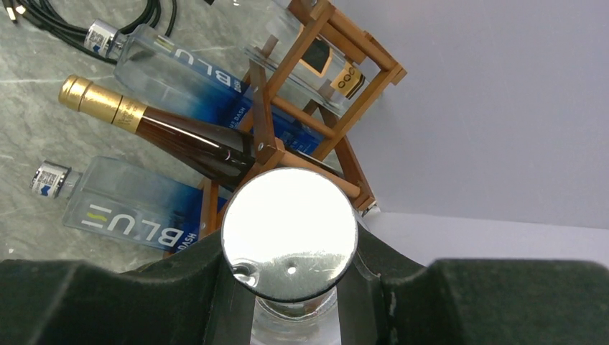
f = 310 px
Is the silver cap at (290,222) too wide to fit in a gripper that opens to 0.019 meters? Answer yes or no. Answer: Yes
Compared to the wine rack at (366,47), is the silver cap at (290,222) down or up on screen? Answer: down
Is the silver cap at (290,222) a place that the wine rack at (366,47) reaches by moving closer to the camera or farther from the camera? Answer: closer
